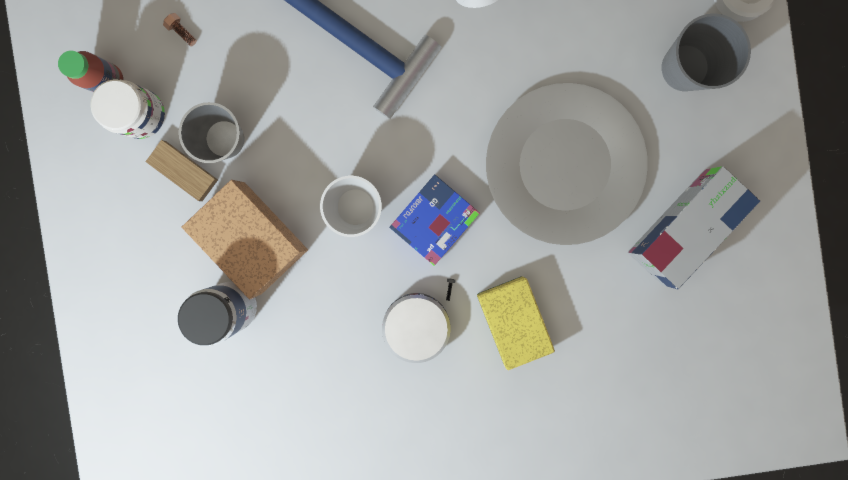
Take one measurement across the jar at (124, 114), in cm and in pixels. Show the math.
True size ≈ 6.0 cm
Edge pixels: (115, 132), (139, 86)
Size in pixels = √((139 - 115)² + (132 - 86)²) = 52 px
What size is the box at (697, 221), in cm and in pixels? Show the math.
True size ≈ 14.9 cm
Edge pixels: (650, 273), (737, 180)
Size in pixels = √((737 - 650)² + (273 - 180)²) = 127 px
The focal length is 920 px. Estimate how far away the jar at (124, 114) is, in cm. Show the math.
Distance from the camera = focal length × true size / size in pixels = 920 × 6.0 / 52 = 106.2 cm
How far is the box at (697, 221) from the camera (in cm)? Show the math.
Distance from the camera = focal length × true size / size in pixels = 920 × 14.9 / 127 = 107.9 cm
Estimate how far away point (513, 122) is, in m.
1.151
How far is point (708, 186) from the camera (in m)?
1.090
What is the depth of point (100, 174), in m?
1.165
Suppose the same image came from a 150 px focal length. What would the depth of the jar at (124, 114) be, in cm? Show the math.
Distance from the camera = focal length × true size / size in pixels = 150 × 6.0 / 52 = 17.3 cm
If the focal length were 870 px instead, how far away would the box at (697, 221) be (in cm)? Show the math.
Distance from the camera = focal length × true size / size in pixels = 870 × 14.9 / 127 = 102.1 cm
